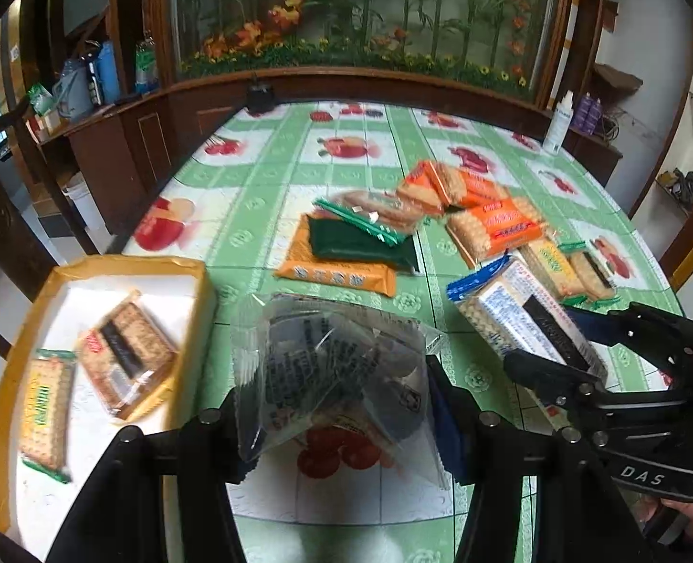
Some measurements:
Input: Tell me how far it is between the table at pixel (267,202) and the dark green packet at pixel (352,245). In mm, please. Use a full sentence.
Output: Measured in 3D, the distance from the table at pixel (267,202) to the dark green packet at pixel (352,245) is 141 mm.
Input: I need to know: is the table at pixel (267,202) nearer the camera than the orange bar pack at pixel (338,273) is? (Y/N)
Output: N
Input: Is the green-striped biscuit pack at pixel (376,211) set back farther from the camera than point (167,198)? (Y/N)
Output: N
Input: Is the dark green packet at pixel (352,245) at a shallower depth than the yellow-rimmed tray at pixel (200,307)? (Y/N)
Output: N
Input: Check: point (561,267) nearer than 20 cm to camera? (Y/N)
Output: N
